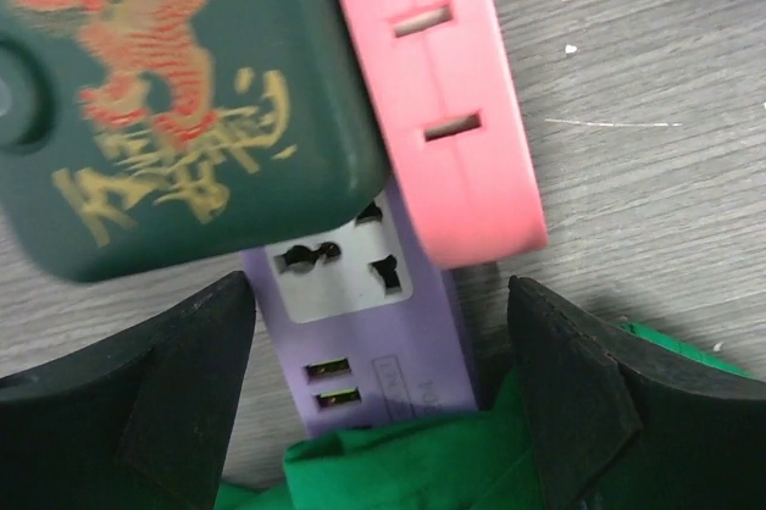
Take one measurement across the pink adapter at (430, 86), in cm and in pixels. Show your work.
Actual size ≈ 1.6 cm
Endpoints: (372, 101), (507, 68)
Apparent size = √((507 - 372)² + (101 - 68)²) = 139 px
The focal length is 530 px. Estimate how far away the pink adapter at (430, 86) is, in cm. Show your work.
Depth = focal length × actual size / apparent size = 530 × 1.6 / 139 = 6.1 cm
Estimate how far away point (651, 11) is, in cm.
13.7
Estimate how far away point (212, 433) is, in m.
0.11
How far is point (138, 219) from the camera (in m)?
0.07
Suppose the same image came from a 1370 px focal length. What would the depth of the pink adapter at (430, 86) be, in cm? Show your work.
Depth = focal length × actual size / apparent size = 1370 × 1.6 / 139 = 15.8 cm
